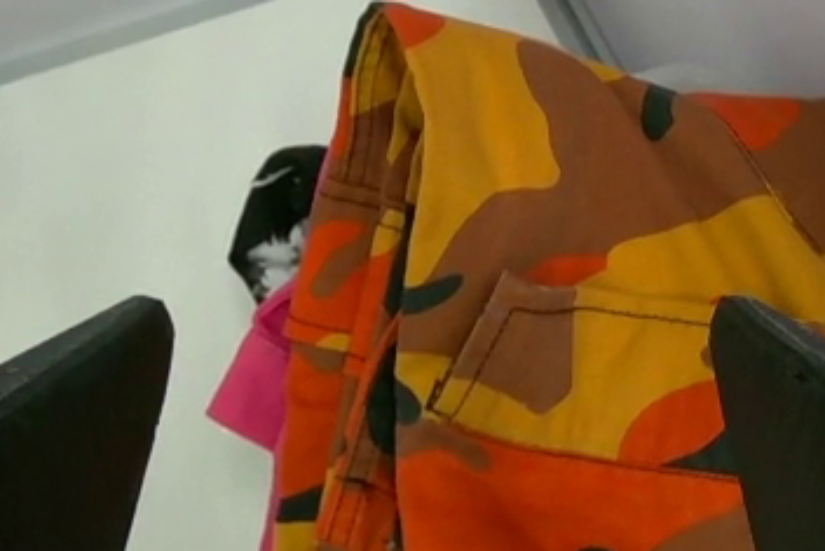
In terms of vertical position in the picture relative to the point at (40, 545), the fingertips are further up.
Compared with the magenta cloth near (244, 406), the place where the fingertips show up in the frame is higher.
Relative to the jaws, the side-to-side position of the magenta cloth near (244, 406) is 84 millimetres left.
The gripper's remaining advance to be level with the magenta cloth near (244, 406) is 90 millimetres.
